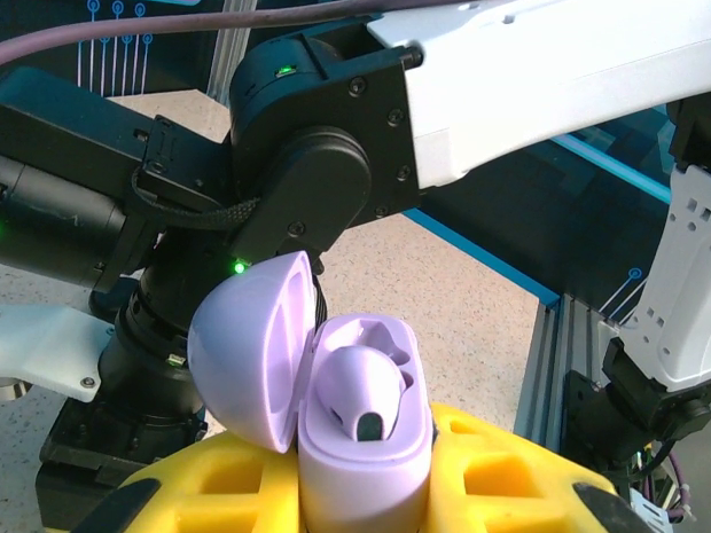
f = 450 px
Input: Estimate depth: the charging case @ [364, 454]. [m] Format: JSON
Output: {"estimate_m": 0.064}
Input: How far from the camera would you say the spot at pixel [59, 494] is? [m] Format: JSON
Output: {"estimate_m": 0.203}
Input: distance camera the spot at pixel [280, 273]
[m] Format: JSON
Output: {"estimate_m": 0.079}
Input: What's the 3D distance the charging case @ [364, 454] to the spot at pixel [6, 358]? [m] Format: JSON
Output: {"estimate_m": 0.198}
